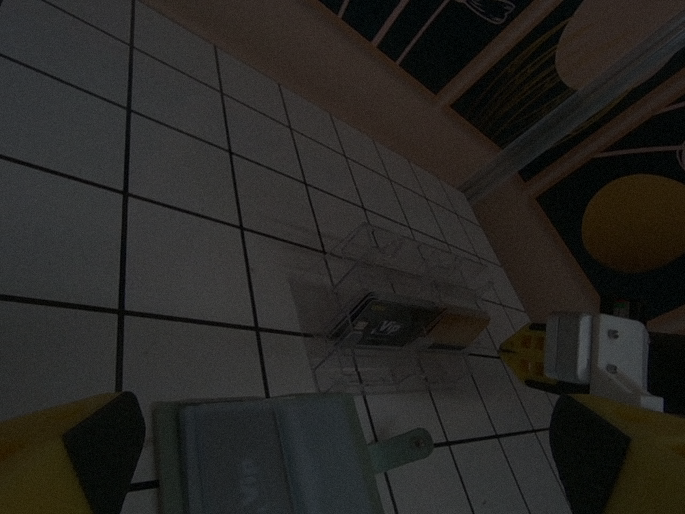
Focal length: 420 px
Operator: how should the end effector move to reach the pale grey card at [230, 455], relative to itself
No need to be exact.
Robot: 66 mm to the left, 139 mm down, 100 mm forward.
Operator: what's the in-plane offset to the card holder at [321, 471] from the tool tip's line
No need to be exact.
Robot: 15 mm to the left, 182 mm down.
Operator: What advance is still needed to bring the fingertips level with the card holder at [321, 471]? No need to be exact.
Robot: Around 122 mm.
